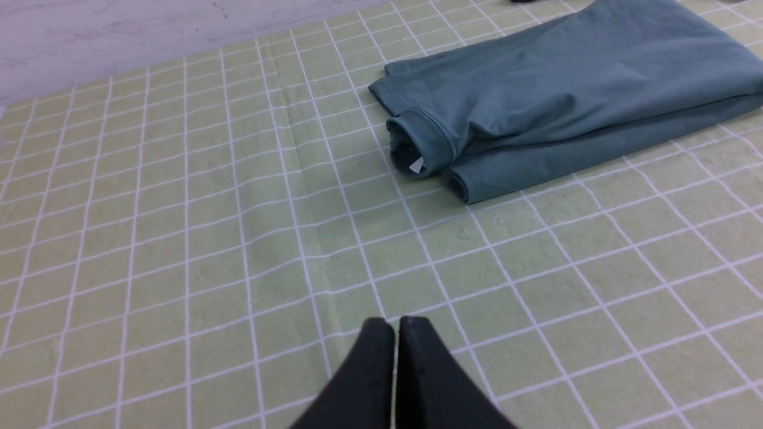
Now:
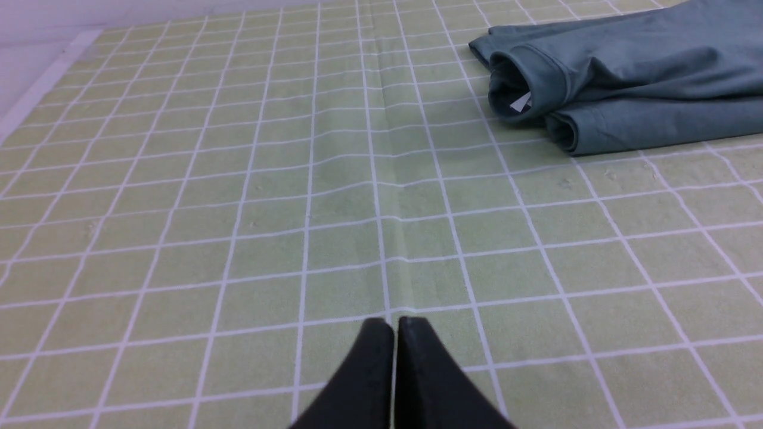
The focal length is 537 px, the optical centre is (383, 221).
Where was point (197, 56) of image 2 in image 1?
[111, 129]
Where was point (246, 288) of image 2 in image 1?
[208, 386]
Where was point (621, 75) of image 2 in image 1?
[496, 131]
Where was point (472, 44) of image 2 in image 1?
[371, 87]
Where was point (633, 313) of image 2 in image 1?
[523, 355]
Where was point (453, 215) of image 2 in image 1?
[375, 281]
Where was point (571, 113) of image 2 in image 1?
[459, 171]
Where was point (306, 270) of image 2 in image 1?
[258, 359]
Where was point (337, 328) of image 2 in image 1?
[293, 411]
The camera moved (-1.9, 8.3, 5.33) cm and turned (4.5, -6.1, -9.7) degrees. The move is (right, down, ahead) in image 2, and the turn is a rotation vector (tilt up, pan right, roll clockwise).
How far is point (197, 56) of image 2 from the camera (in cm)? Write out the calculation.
Match in image 1: (111, 129)
Lens distortion: small
Corrected for the turn = (111, 129) rotated by (-4.5, 6.1, 9.7) degrees = (197, 138)
Parallax in y = 138 - 56 = 82 px
Pixels from centre = 138 - 221 = -83 px
Depth = (focal length * move down - pixels from centre * move ahead) / parallax = (537 * 8.3 - (-83) * 5.33) / 82 = (4457.1 - (-442.39)) / 82 = 4899.49 / 82 = 59.7 cm
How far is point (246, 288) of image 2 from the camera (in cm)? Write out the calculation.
Match in image 1: (208, 386)
Lens distortion: small
Corrected for the turn = (208, 386) rotated by (-4.5, 6.1, 9.7) degrees = (237, 400)
Parallax in y = 400 - 288 = 112 px
Pixels from centre = 400 - 221 = 179 px
Depth = (focal length * move down - pixels from centre * move ahead) / parallax = (537 * 8.3 - 179 * 5.33) / 112 = (4457.1 - 954.07) / 112 = 3503.03 / 112 = 31.3 cm
